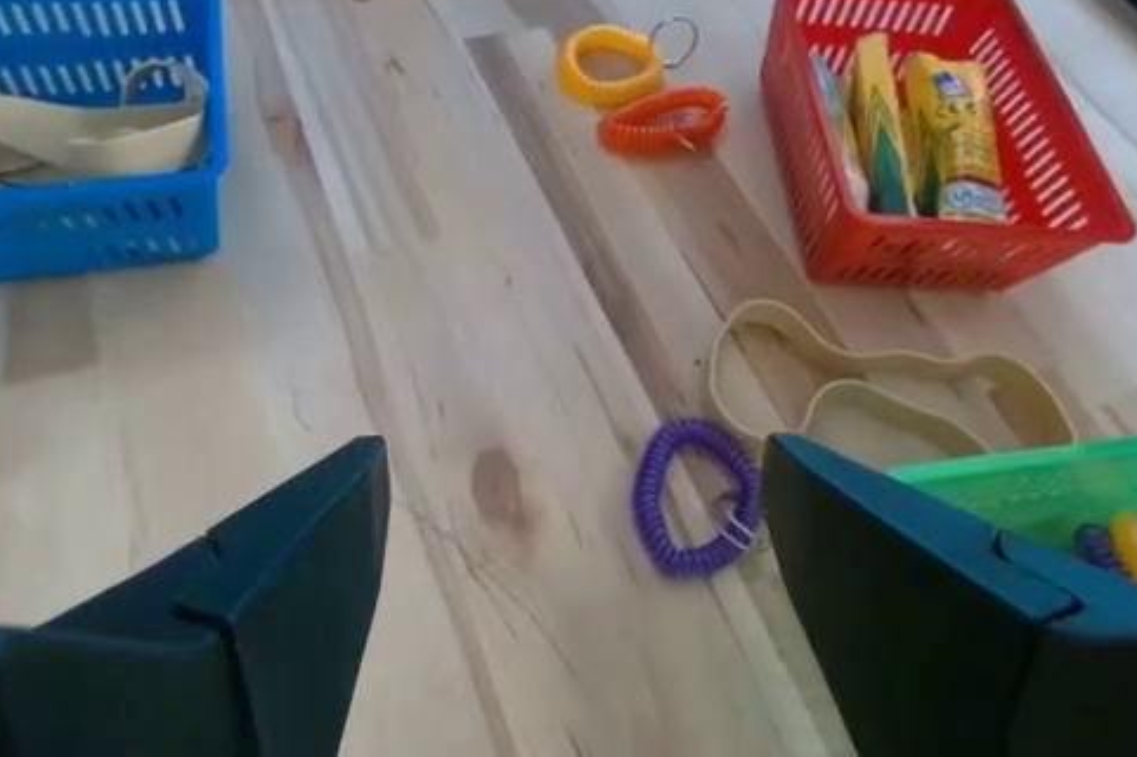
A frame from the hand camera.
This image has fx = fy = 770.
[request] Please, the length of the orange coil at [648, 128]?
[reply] 5.8cm
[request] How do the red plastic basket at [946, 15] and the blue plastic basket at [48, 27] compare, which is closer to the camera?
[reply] the blue plastic basket
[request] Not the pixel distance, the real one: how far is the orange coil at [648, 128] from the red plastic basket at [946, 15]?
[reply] 15.9cm
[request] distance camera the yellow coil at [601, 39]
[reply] 38.1cm
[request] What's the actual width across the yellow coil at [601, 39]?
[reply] 5.1cm
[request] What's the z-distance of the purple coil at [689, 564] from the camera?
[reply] 24.9cm
